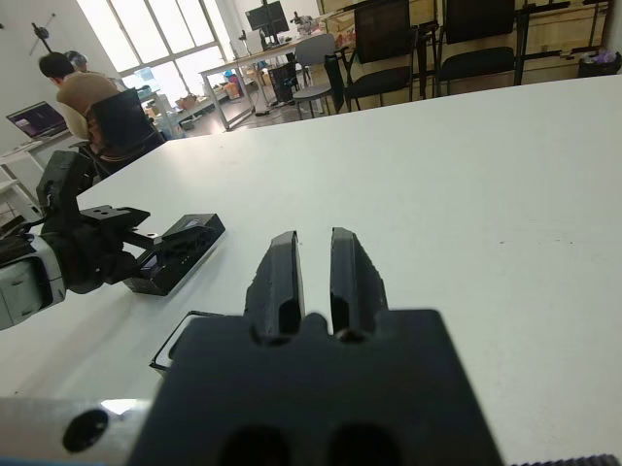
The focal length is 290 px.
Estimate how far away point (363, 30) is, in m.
2.34
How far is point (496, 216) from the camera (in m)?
0.27
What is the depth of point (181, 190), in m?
0.55
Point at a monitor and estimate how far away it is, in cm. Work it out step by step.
Location: (37, 120)
Opposite edges: (31, 107), (42, 135)
Size in pixels = √((42 − 31)² + (135 − 107)²) = 30 px
Real size ≈ 23.7 cm
Distance from the camera = focal length × real size / size in pixels = 290 × 23.7 / 30 = 229.1 cm
